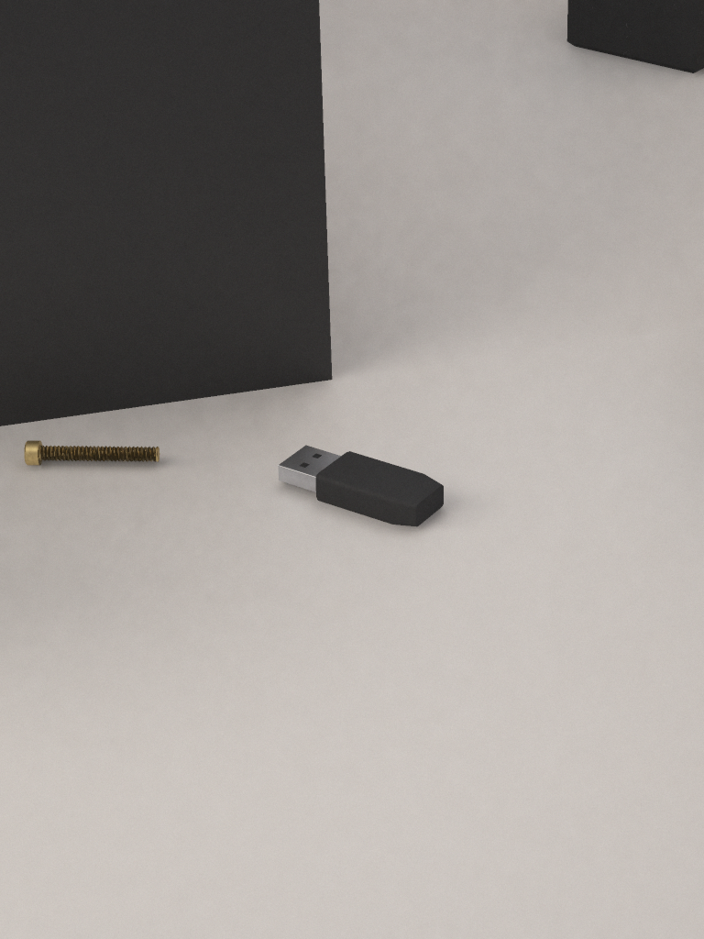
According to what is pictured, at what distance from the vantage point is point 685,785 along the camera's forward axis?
0.470m

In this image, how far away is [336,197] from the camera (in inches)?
28.86

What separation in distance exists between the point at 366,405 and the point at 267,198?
6.0 centimetres

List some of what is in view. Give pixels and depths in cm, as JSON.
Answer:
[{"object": "bolt", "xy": [86, 453], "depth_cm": 58.7}]

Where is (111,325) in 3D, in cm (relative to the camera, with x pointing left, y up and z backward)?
(6.1, 3.6, -60.3)

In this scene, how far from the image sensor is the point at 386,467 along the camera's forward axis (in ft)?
1.869

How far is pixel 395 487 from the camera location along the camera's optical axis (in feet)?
1.841

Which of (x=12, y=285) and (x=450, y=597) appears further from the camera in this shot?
(x=12, y=285)

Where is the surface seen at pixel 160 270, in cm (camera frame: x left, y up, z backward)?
(4.8, 5.0, -59.9)

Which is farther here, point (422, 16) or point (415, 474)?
point (422, 16)

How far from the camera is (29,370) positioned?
1.979 feet

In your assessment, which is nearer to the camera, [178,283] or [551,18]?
[178,283]

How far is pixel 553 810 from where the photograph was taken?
0.464 metres

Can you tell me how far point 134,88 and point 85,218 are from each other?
1.39 inches

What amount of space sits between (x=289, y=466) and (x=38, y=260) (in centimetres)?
8.2

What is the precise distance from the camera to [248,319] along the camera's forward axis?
0.612 meters

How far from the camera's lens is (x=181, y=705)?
499mm

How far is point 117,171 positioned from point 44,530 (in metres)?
0.091
